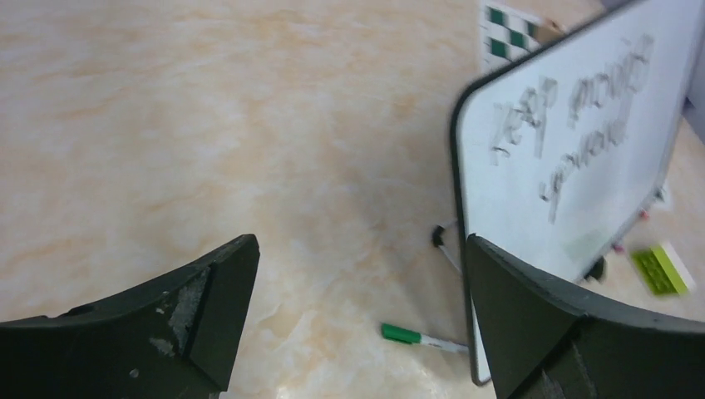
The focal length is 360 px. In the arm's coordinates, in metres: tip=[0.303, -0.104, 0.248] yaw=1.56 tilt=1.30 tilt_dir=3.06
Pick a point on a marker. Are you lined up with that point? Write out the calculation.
Marker: pixel (397, 334)
Where the gripper would land, going straight down: (301, 313)
Offset right in the picture ≈ 0.097 m
Offset up in the picture ≈ -0.019 m
Picture right, in the arm's axes = (cos(yaw), sin(yaw)) = (cos(1.56), sin(1.56)) = (0.011, 1.000)
Picture up, in the arm's axes = (-sin(yaw), cos(yaw)) = (-1.000, 0.011)
Move = offset right · picture right + offset up · picture up = 0.097 · (0.011, 1.000) + (-0.019) · (-1.000, 0.011) = (0.020, 0.097) m
Goal = tip + move = (0.303, -0.104) + (0.020, 0.097) = (0.323, -0.007) m
Length of the move = √(0.020² + 0.097²) = 0.099 m
Lined up (within 0.02 m)? 0.099 ≥ 0.02, so no
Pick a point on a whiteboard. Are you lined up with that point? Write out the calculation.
Whiteboard: pixel (564, 124)
Where the gripper would land, going straight down: (301, 313)
Offset right in the picture ≈ 0.175 m
Offset up in the picture ≈ 0.123 m
Picture right, in the arm's axes = (cos(yaw), sin(yaw)) = (cos(1.56), sin(1.56)) = (0.011, 1.000)
Picture up, in the arm's axes = (-sin(yaw), cos(yaw)) = (-1.000, 0.011)
Move = offset right · picture right + offset up · picture up = 0.175 · (0.011, 1.000) + 0.123 · (-1.000, 0.011) = (-0.121, 0.176) m
Goal = tip + move = (0.303, -0.104) + (-0.121, 0.176) = (0.182, 0.072) m
Length of the move = √((-0.121)² + 0.176²) = 0.214 m
Lined up (within 0.02 m)? 0.214 ≥ 0.02, so no
